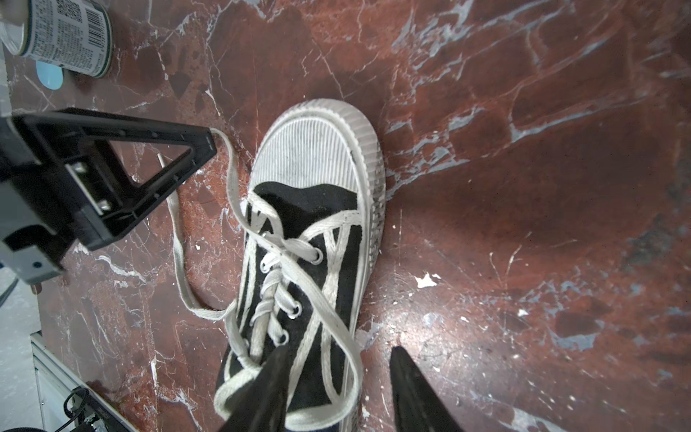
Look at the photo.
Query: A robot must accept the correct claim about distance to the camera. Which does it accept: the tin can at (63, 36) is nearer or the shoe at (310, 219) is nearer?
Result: the shoe is nearer
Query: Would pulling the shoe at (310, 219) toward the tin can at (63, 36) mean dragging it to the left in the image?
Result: yes
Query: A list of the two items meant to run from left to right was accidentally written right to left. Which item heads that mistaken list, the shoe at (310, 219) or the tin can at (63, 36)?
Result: the shoe
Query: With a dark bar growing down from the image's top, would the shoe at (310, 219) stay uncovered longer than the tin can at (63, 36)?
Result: yes
